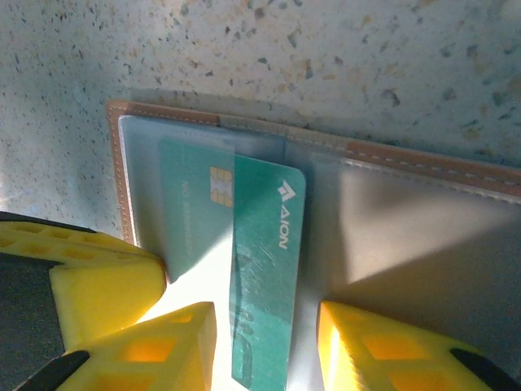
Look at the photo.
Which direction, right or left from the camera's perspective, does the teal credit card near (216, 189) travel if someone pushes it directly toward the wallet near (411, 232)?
Right.
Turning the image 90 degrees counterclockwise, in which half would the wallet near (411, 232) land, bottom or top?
Top.
